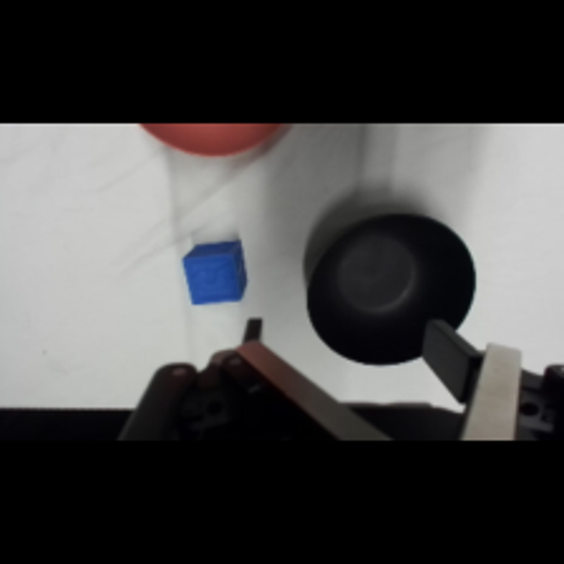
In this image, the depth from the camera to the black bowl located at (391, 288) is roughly 38.4 cm.
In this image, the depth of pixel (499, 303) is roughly 39.6 cm.
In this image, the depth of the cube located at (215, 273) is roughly 33.2 cm.
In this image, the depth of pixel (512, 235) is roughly 36.2 cm.
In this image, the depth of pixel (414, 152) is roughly 32.8 cm.
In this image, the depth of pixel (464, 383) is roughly 11.6 cm.
